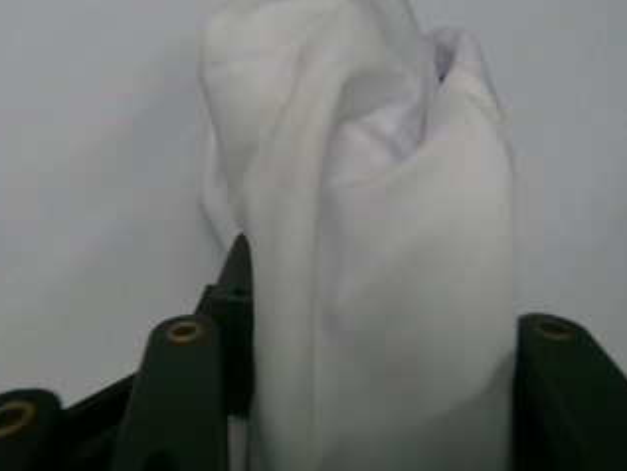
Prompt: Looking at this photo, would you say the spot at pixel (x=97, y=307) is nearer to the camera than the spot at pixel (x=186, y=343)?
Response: no

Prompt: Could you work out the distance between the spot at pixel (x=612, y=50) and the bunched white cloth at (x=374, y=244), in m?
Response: It's about 0.206 metres.

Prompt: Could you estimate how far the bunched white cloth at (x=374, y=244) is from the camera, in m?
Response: Close to 0.069 metres.

